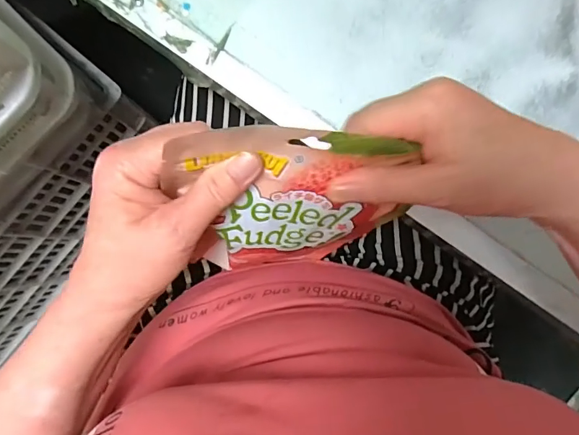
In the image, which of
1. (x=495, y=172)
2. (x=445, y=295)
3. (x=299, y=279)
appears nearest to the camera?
(x=495, y=172)

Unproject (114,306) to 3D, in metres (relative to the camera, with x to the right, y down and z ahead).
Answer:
(-0.096, 0.049, 0.242)

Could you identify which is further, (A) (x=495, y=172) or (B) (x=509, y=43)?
(B) (x=509, y=43)

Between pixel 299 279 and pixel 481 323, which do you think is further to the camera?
pixel 481 323

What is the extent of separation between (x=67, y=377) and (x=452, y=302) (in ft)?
1.11

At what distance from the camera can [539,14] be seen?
1.262 ft

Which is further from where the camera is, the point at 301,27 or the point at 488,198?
the point at 301,27

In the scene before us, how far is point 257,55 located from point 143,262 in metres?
0.23

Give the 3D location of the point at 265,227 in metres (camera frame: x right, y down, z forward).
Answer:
(-0.015, 0.006, 0.276)

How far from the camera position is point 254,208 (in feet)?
0.87

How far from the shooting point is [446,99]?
0.725 feet

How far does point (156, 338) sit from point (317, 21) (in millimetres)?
299

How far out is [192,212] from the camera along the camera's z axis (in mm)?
230

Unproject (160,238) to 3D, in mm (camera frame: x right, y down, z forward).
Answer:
(-67, 11, 226)

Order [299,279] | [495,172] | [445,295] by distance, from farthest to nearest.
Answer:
[445,295], [299,279], [495,172]

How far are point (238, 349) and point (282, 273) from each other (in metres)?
0.09

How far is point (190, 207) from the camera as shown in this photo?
230mm

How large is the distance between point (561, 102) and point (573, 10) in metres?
0.08

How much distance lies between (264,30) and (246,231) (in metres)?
0.20

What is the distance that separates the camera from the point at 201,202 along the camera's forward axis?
0.23m

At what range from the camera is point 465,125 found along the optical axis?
21.7 centimetres

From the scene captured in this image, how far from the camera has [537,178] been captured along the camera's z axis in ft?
0.70

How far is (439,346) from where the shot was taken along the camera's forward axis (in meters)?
0.32
